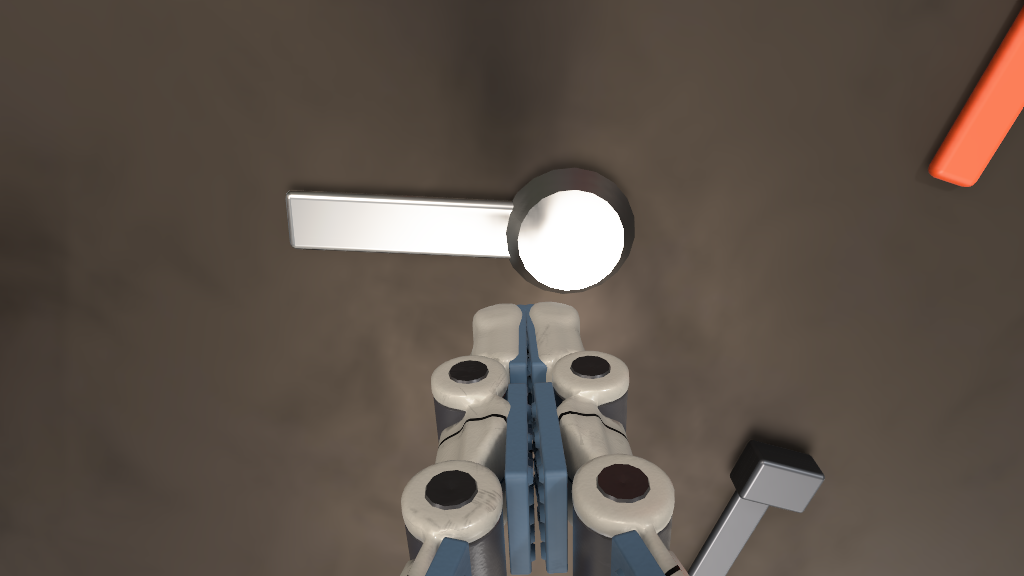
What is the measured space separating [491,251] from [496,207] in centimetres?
1.5

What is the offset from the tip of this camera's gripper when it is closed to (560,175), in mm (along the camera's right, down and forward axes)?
(11, -56, 54)

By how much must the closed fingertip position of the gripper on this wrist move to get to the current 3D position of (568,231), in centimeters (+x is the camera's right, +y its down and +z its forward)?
(1.4, -3.8, 5.5)

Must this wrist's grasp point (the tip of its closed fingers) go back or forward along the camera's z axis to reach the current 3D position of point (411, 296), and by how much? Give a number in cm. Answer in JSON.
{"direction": "forward", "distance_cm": 7.7}

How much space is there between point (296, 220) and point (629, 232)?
0.11m

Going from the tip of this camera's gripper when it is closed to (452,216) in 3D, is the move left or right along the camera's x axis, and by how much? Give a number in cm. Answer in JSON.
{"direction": "left", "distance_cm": 2.3}

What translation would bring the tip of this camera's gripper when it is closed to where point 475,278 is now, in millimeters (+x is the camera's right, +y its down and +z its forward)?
(-16, -24, 75)

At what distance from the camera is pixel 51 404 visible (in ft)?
0.76

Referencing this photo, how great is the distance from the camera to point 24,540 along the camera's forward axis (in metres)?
0.26

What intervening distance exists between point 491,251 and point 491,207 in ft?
0.05

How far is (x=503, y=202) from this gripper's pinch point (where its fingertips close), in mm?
77

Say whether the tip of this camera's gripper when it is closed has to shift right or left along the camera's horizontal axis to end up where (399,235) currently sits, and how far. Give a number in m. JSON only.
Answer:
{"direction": "left", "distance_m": 0.041}

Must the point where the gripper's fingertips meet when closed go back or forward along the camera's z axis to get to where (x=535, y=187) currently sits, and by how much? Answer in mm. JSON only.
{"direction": "forward", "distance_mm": 55}

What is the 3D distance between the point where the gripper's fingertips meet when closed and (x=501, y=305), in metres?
0.02

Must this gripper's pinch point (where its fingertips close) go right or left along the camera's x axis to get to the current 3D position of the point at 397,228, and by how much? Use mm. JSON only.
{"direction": "left", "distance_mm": 41}

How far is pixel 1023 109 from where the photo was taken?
0.19 metres

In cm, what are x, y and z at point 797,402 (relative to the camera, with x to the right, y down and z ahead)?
(10.9, 4.4, 23.5)

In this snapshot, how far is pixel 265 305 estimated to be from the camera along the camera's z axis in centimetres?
21.7

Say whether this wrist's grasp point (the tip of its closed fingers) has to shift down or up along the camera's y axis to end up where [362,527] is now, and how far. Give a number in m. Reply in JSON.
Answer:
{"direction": "down", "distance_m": 0.080}

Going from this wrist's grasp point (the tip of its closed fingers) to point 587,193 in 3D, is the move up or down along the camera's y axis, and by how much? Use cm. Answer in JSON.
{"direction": "up", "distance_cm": 5.0}
